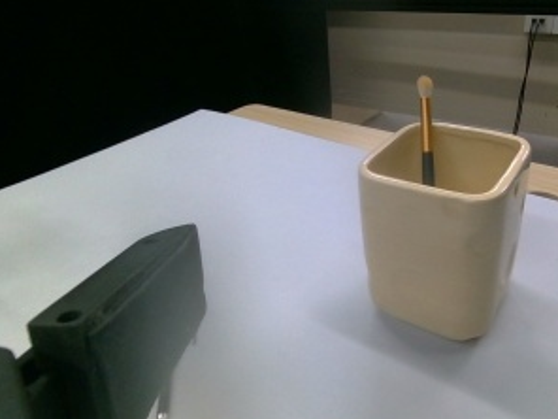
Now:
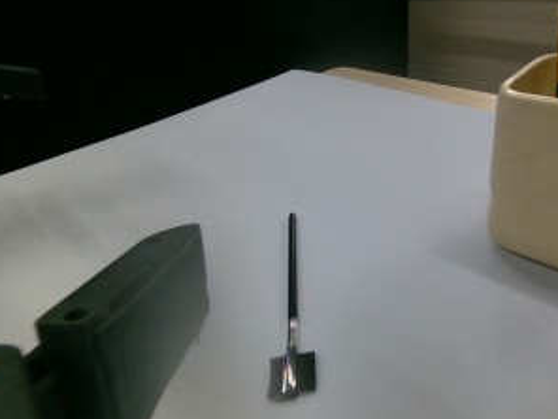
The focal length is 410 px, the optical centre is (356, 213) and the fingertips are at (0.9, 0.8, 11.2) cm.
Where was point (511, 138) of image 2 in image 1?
[374, 218]
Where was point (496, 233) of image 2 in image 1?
[377, 299]
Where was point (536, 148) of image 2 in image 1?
[395, 227]
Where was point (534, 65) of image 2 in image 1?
[397, 137]
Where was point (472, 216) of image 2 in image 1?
[358, 279]
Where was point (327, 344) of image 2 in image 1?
out of view
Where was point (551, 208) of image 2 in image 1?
[417, 281]
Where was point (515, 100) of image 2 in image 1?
[372, 182]
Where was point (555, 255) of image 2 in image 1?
[430, 322]
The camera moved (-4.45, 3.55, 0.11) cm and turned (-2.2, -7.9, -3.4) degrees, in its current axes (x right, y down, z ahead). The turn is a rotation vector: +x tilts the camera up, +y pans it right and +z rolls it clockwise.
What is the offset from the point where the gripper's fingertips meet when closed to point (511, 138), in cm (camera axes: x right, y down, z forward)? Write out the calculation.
Same point in image 1: (374, 218)
Lens distortion: small
With the camera's turn undone = (374, 218) rotated by (2.2, 7.9, 3.4) degrees = (431, 205)
Parallax in x = 431 − 511 = -80 px
Pixels from centre = 431 − 356 = 75 px
Depth = (focal length × move right − pixels from centre × move ahead) / parallax = (410 × (-4.45) − 75 × 0.11) / (-80) = (-1824.5 − 8.25) / (-80) = -1832.75 / (-80) = 22.9 cm
Right of the camera = (x − centre x) × depth / focal length = (511 − 356) × 22.9 / 410 = 8.7 cm
Down from the camera = (y − centre y) × depth / focal length = (138 − 213) × 22.9 / 410 = -4.2 cm
Offset = (right, down, depth) − fingertips = (8.7, -4.2, 22.9) − (0.9, 0.8, 11.2) = (7.8, -5.0, 11.7) cm
Would the fingertips close on that exact spot? no
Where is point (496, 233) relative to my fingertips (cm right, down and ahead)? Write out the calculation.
Same point in image 1: (377, 299)
Lens distortion: small
With the camera's turn undone = (377, 299) rotated by (2.2, 7.9, 3.4) degrees = (429, 287)
Parallax in x = 429 − 496 = -67 px
Pixels from centre = 429 − 356 = 73 px
Depth = (focal length × move right − pixels from centre × move ahead) / parallax = (410 × (-4.45) − 73 × 0.11) / (-67) = (-1824.5 − 8.03) / (-67) = -1832.53 / (-67) = 27.4 cm
Right of the camera = (x − centre x) × depth / focal length = (496 − 356) × 27.4 / 410 = 9.4 cm
Down from the camera = (y − centre y) × depth / focal length = (233 − 213) × 27.4 / 410 = 1.3 cm
Offset = (right, down, depth) − fingertips = (9.4, 1.3, 27.4) − (0.9, 0.8, 11.2) = (8.5, 0.5, 16.2) cm
Would the fingertips close on that exact spot? no
